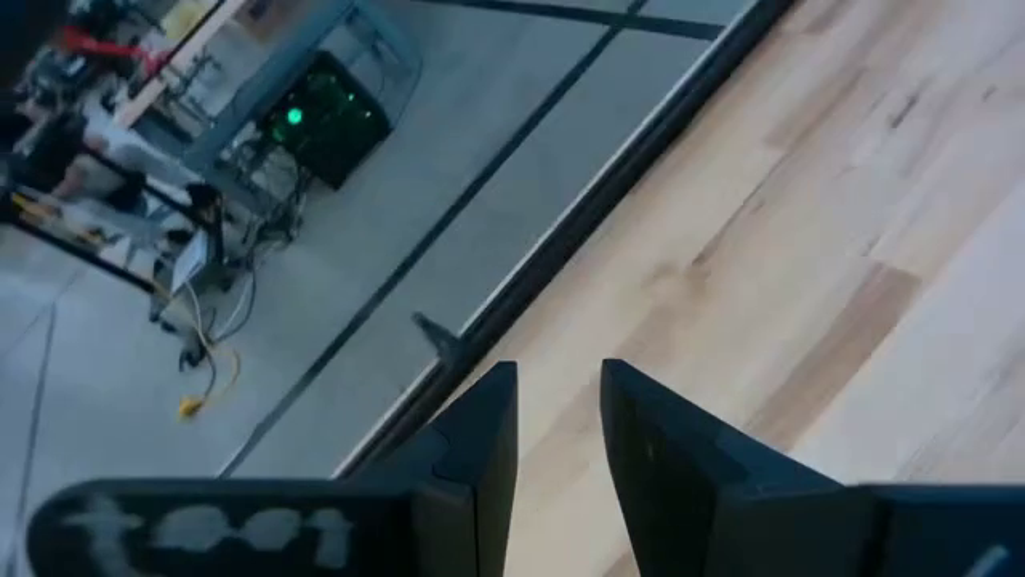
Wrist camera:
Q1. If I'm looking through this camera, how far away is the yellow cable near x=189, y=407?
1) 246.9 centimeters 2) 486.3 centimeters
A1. 1) 246.9 centimeters

